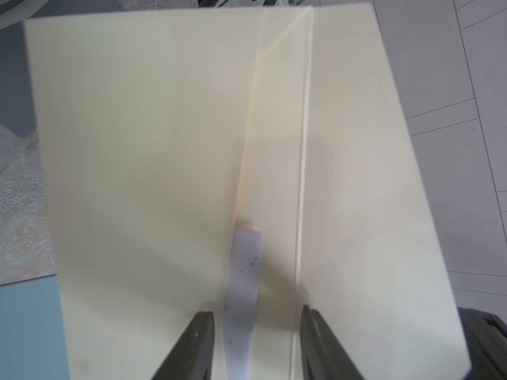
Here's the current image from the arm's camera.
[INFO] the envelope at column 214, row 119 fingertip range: 0.070 m
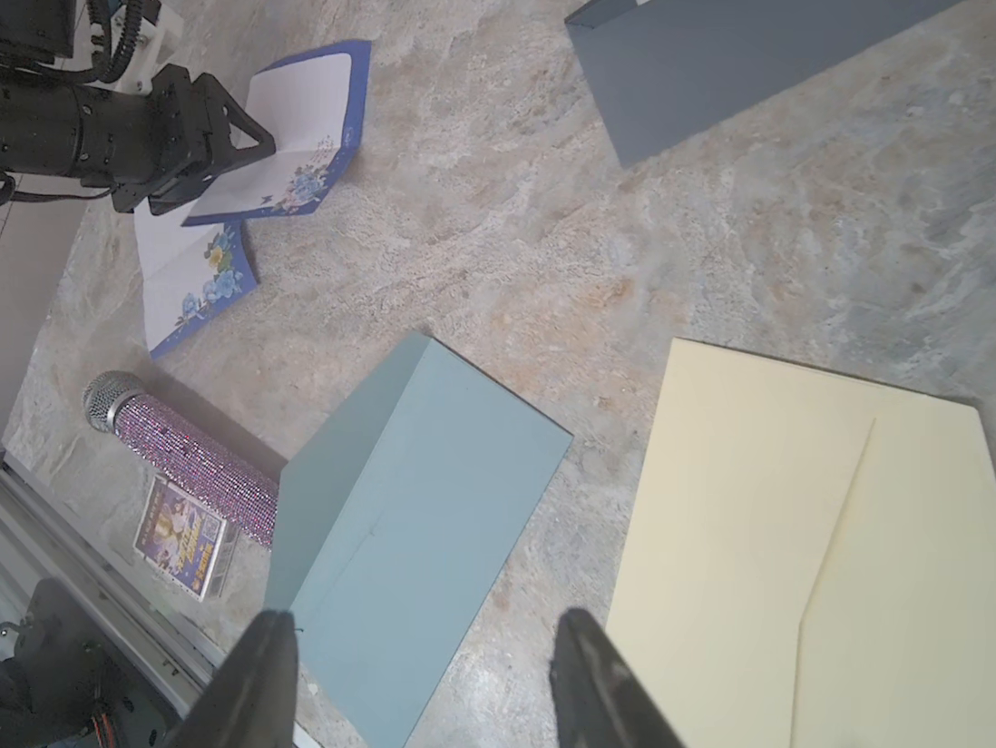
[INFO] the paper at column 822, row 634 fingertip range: 0.283 m
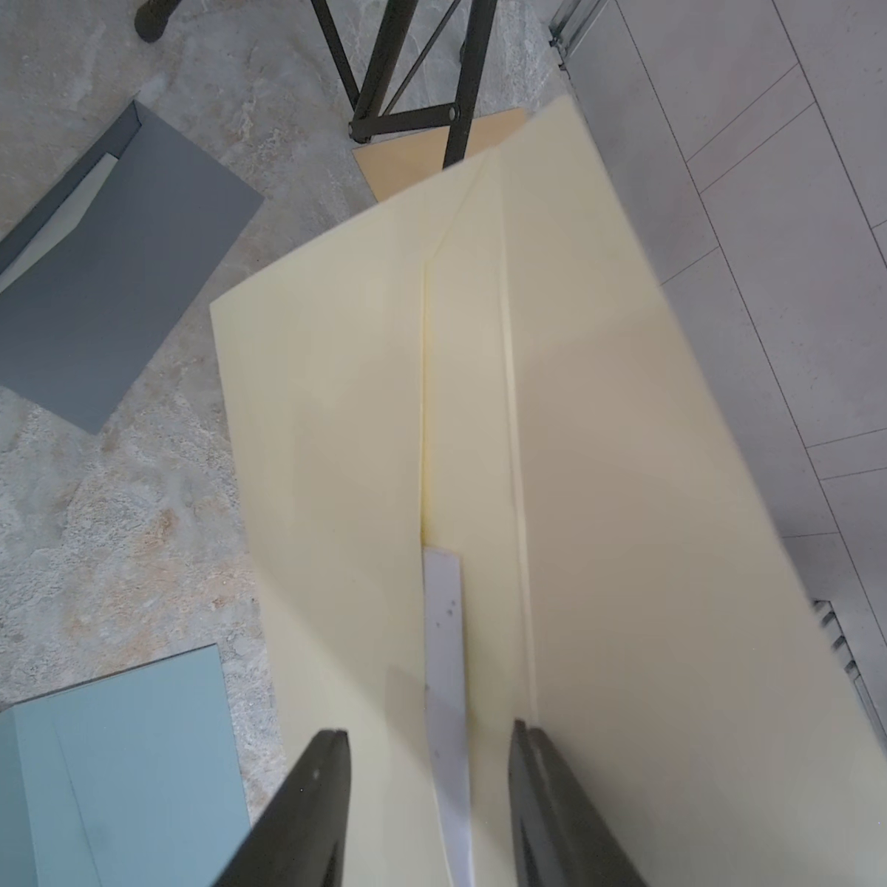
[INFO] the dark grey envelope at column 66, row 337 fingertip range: 0.355 m
